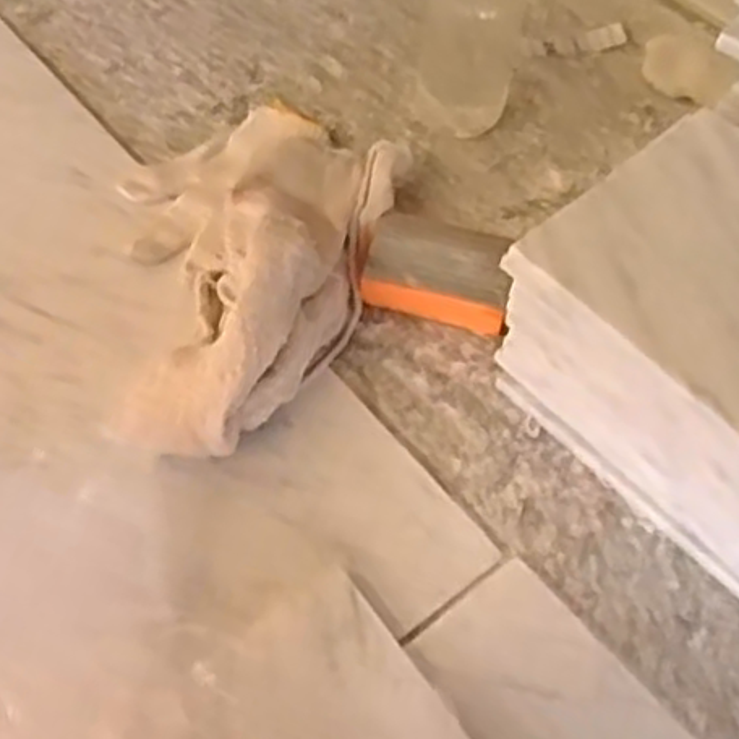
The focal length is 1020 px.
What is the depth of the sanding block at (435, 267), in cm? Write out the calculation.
Edges: (367, 255), (509, 289)
Actual size ≈ 9.6 cm
Size in the image = √((509 - 367)² + (289 - 255)²) = 146 px
Depth = focal length · actual size / size in the image = 1020 · 9.6 / 146 = 67.1 cm
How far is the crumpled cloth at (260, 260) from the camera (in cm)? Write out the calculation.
Edges: (258, 105), (256, 428)
Actual size ≈ 20.7 cm
Size in the image = √((258 - 256)² + (428 - 105)²) = 323 px
Depth = focal length · actual size / size in the image = 1020 · 20.7 / 323 = 65.4 cm
